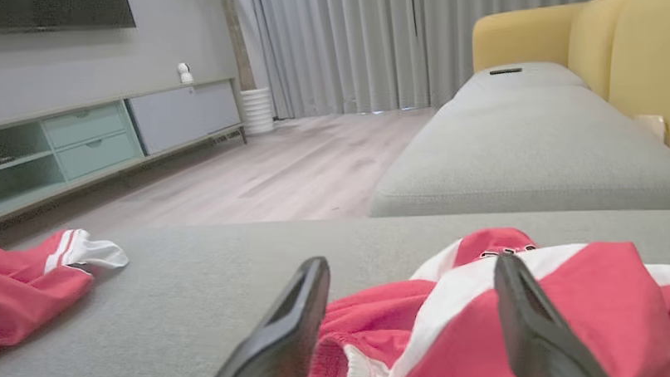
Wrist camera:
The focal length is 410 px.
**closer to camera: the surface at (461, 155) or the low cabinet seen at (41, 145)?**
surface at (461, 155)

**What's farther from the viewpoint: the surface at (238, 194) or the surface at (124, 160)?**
surface at (124, 160)

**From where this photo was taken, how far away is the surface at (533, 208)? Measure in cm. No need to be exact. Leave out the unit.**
60

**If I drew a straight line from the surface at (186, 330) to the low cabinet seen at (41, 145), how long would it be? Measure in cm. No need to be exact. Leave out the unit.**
220

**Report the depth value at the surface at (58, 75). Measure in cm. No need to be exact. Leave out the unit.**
259

